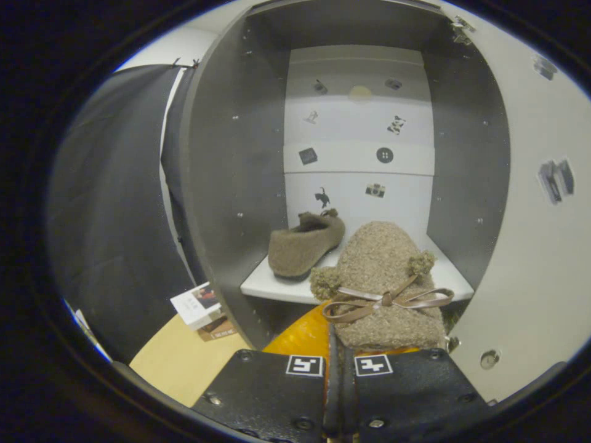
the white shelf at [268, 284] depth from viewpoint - 290 millimeters
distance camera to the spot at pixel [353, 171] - 427 millimeters
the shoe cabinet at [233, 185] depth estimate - 294 millimeters
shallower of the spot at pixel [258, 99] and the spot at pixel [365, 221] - The spot at pixel [258, 99]
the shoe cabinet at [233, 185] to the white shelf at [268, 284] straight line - 178 millimeters
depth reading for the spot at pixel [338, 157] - 425 millimeters
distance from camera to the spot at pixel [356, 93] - 359 millimeters
